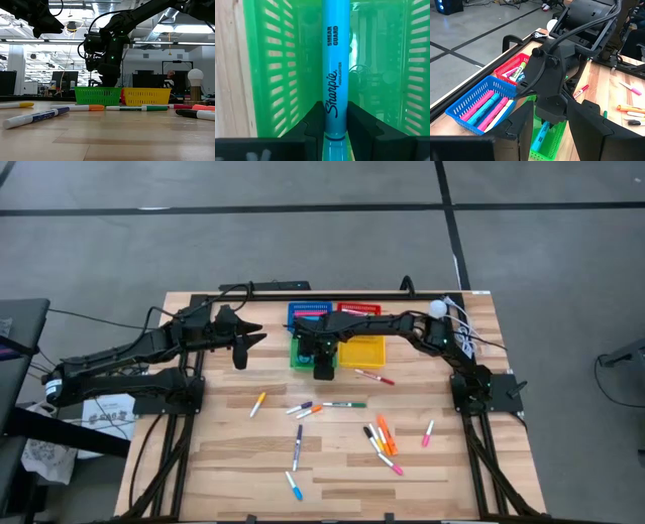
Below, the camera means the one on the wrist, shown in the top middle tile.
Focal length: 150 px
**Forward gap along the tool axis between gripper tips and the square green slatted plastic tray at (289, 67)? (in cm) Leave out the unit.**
2.4

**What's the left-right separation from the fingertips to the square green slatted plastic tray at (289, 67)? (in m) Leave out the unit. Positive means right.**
-0.037

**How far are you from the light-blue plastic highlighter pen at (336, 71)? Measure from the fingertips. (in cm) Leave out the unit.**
3.2

